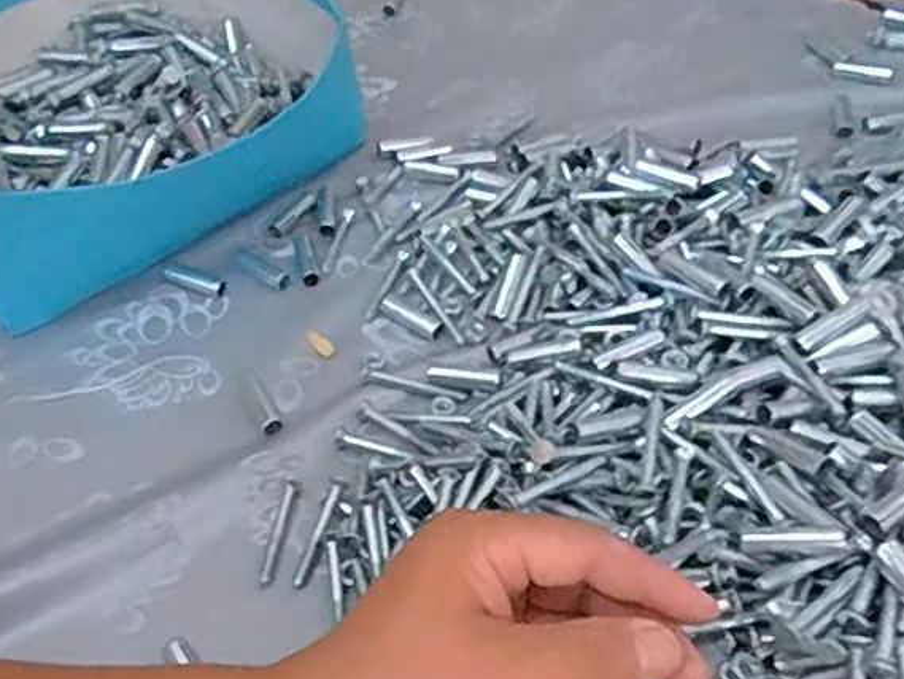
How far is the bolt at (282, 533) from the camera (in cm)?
42.4
